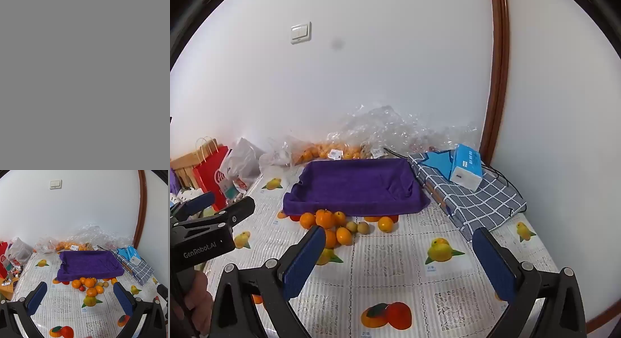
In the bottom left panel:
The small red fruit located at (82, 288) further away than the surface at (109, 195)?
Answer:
no
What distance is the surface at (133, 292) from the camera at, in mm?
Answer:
approximately 306 mm
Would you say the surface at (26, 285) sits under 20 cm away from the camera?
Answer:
no
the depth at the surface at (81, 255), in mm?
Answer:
approximately 525 mm
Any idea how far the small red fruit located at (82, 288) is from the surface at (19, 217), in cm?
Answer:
approximately 71.9 cm
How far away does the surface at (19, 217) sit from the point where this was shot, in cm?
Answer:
approximately 45.7 cm
